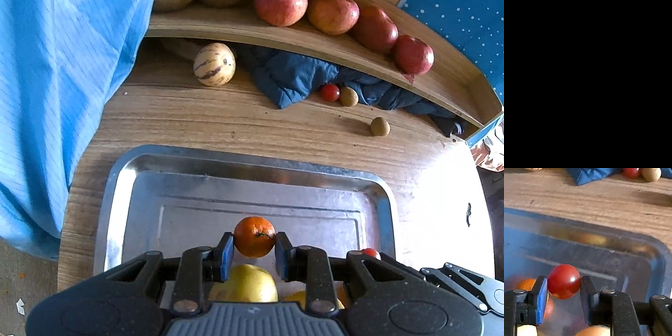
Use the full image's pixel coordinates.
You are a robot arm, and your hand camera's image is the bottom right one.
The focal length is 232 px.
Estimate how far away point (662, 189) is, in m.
0.294
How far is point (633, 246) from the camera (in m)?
0.234
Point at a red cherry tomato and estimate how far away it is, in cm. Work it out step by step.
Location: (564, 281)
Edge pixels: (562, 299), (565, 263)
Size in pixels = √((565 - 562)² + (299 - 263)²) = 36 px
Actual size ≈ 2.2 cm
Distance from the camera = focal length × actual size / size in pixels = 232 × 2.2 / 36 = 14.2 cm
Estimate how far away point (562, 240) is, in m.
0.262
